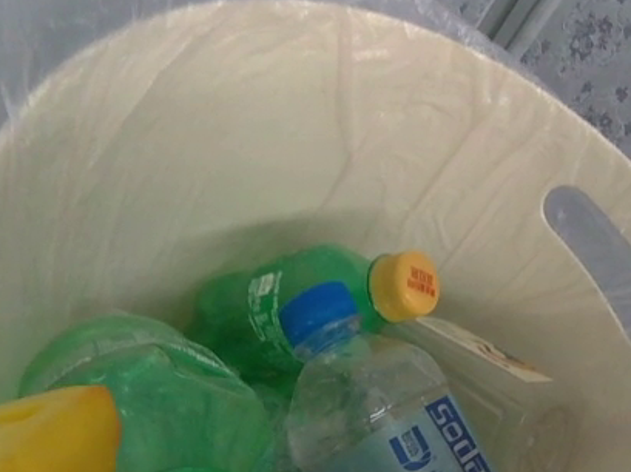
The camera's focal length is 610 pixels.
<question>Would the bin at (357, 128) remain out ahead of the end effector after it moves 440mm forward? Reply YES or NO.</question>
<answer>NO</answer>
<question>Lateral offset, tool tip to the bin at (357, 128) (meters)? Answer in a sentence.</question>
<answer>The lateral move that lines the hand up with the bin at (357, 128) is 0.022m left.</answer>
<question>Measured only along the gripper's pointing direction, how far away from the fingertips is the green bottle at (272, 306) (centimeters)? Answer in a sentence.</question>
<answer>The axial distance from the jaws to the green bottle at (272, 306) is 15.2cm.</answer>
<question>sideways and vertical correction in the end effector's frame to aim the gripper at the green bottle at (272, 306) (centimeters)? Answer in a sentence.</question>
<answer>Aligning the claw with the green bottle at (272, 306) in the end effector's frame takes 5.8cm left and 9.1cm down.</answer>
